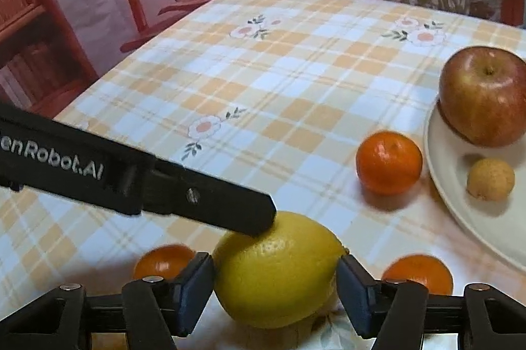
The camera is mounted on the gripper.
Query: open gripper how much for the lemon?
Options: 3.3 cm | 5.3 cm | 8.4 cm | 13.4 cm
Result: 5.3 cm
